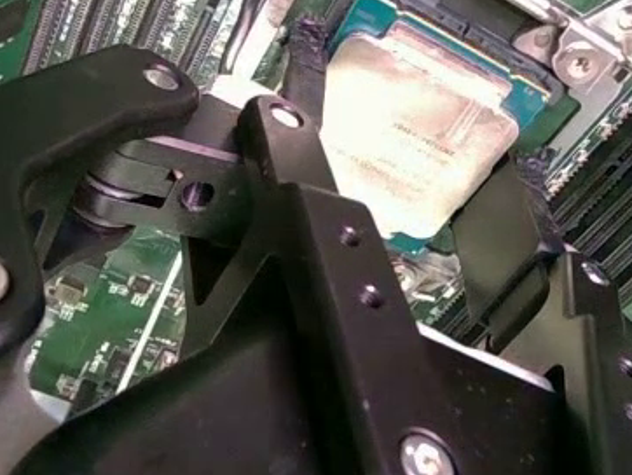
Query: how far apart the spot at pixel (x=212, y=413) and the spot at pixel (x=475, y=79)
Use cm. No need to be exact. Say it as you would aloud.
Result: ten centimetres
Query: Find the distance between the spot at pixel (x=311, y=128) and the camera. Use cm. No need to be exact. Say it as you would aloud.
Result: eleven centimetres
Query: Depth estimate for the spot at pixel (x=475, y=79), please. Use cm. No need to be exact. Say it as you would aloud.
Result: fourteen centimetres
